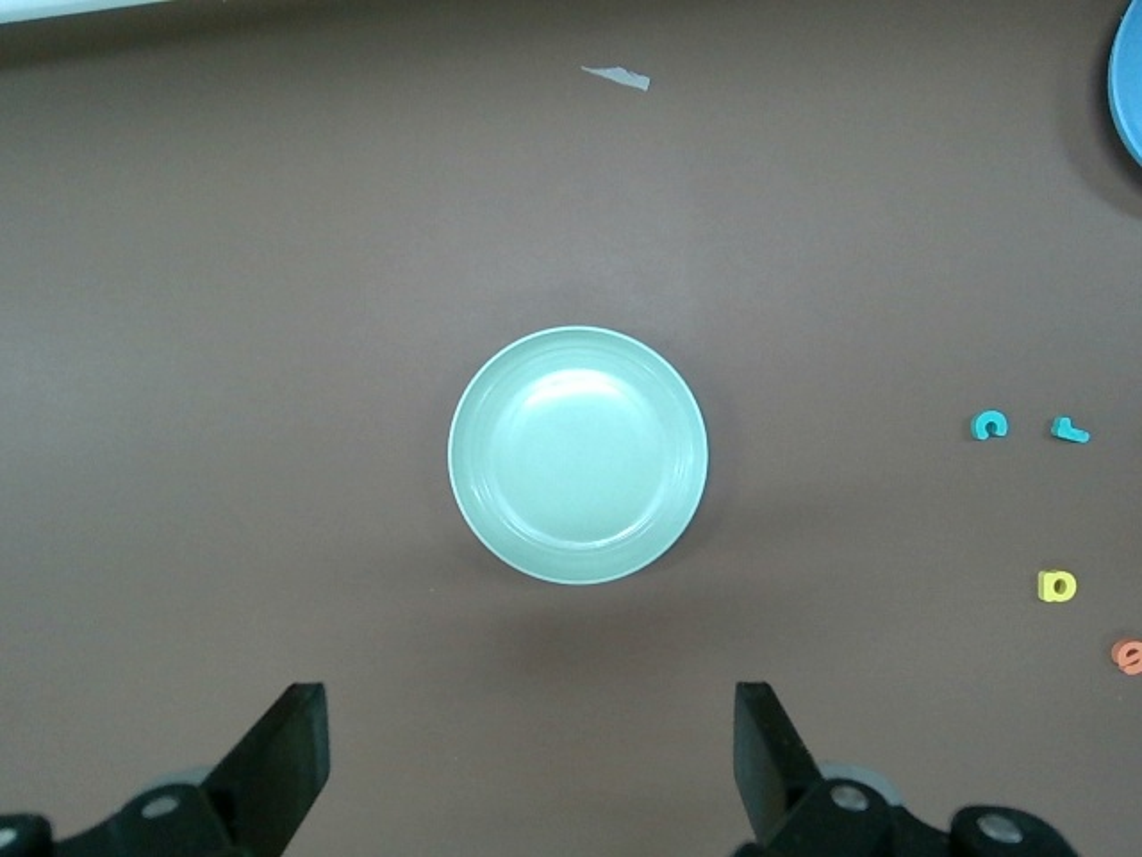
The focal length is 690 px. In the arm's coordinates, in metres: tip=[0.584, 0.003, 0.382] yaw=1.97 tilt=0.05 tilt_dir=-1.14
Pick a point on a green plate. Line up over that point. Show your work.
Green plate: at (577, 454)
Going straight down, the gripper lands at: (587, 471)
Offset right in the image ≈ -0.008 m
Offset up in the image ≈ 0.013 m
Image right, in the arm's axes = (cos(yaw), sin(yaw)) = (cos(1.97), sin(1.97)) = (-0.389, 0.921)
Image up, in the arm's axes = (-sin(yaw), cos(yaw)) = (-0.921, -0.389)
Move = offset right × image right + offset up × image up = -0.008 × (-0.389, 0.921) + 0.013 × (-0.921, -0.389) = (-0.009, -0.012) m
Goal = tip + move = (0.584, 0.003) + (-0.009, -0.012) = (0.575, -0.009) m
Distance to move = √((-0.009)² + (-0.012)²) = 0.015 m
Lined up already (within 0.02 m)? 0.015 < 0.02, so yes
